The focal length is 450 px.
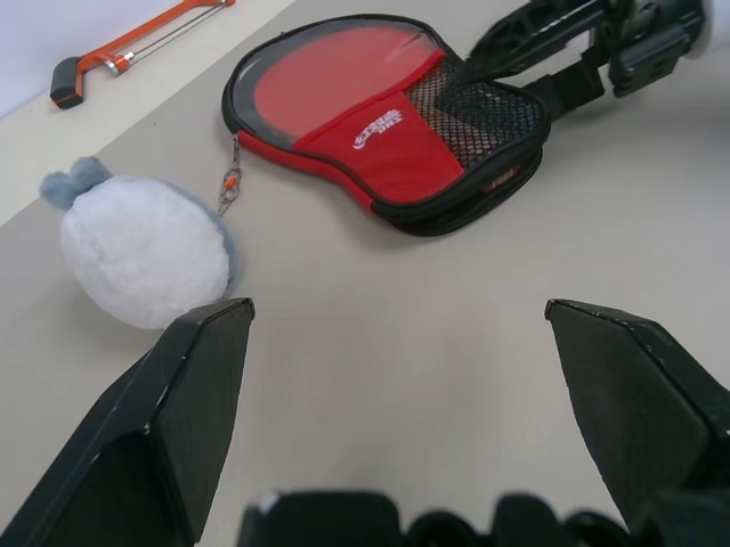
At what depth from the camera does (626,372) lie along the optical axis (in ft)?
0.244

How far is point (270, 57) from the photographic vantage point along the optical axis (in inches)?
16.41

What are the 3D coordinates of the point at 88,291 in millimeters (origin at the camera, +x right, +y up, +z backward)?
(-138, -9, -224)

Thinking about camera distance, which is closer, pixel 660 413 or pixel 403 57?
pixel 660 413

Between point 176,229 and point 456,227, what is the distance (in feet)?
0.489

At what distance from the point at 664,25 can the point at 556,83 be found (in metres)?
0.061

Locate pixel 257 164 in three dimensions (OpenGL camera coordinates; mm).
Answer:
(-83, 84, -349)

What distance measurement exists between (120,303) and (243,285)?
71 mm

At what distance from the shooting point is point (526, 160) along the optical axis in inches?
10.47

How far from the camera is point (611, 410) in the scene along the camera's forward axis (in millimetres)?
78

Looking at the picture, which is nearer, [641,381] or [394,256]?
[641,381]

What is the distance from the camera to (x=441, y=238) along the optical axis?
0.266 m

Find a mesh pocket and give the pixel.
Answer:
[484,113]

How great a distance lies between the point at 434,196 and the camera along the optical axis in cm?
25.1

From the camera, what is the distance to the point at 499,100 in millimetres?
288

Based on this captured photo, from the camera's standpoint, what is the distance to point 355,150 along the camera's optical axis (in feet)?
0.974

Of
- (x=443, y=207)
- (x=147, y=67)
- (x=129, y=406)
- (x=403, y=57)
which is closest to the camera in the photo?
(x=129, y=406)
